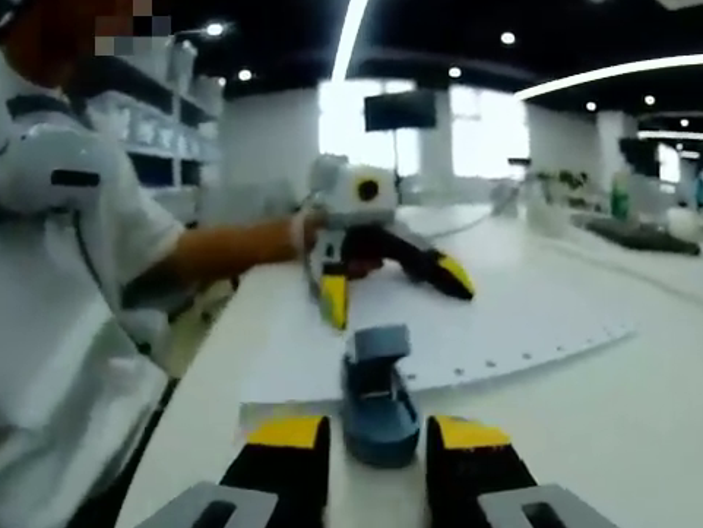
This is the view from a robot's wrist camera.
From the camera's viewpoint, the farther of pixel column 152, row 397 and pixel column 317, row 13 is pixel column 317, row 13.
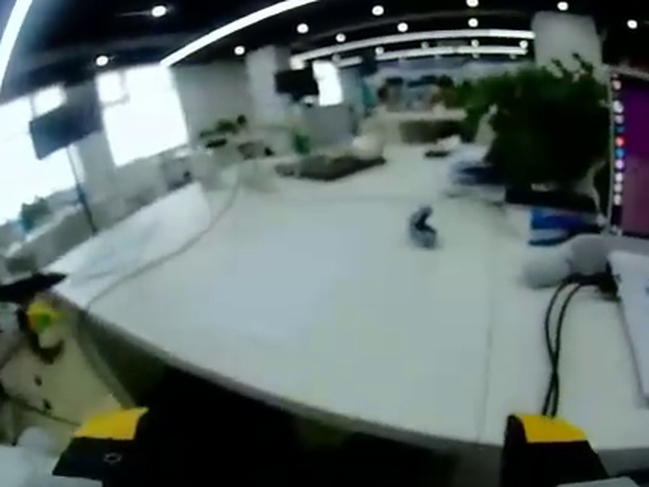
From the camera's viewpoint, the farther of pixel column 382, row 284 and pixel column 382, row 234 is pixel column 382, row 234.
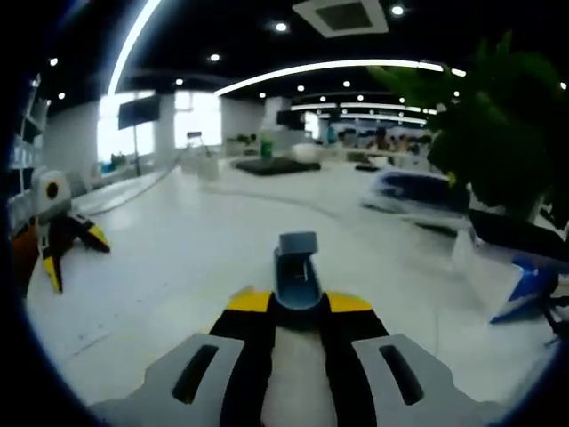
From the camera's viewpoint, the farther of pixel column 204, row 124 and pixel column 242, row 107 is pixel column 242, row 107.
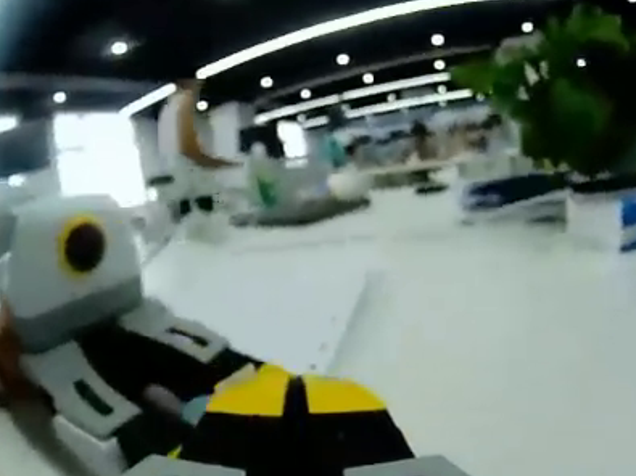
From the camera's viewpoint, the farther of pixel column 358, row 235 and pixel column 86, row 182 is pixel column 86, row 182.
